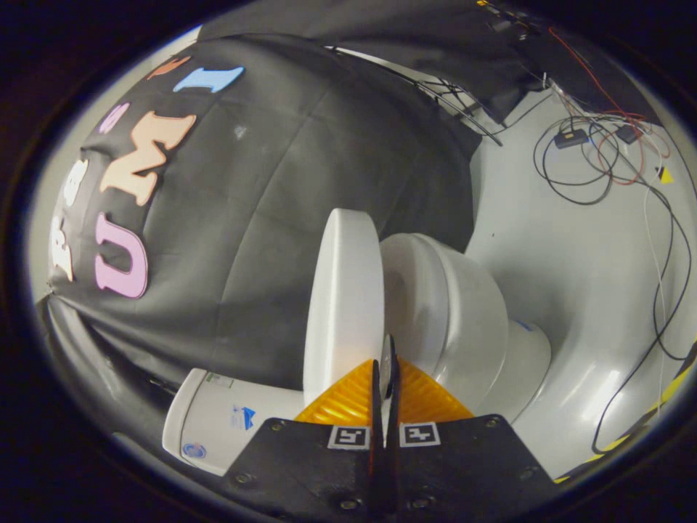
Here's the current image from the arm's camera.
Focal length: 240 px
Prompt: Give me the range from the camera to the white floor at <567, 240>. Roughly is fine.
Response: 39 centimetres.

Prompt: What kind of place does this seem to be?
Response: An indoor robot test area

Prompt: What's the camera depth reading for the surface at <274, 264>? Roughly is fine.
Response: 67 centimetres.

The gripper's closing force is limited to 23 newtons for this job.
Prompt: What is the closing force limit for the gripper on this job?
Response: The closing force limit is 23 newtons.

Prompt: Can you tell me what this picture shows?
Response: A gripper with orange fingers is at a white toilet-like object, with a black sheet bearing colourful letters behind it and loose cables on a pale floor.

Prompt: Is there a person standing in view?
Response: No, nobody is visible.

